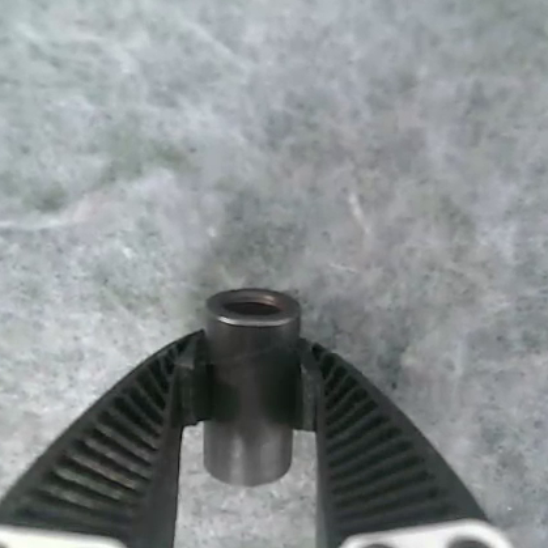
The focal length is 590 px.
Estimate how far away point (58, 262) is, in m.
0.120
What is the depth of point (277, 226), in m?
0.118
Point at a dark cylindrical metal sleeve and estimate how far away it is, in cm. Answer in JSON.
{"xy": [254, 325], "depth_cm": 10.6}
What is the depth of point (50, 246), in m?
0.119
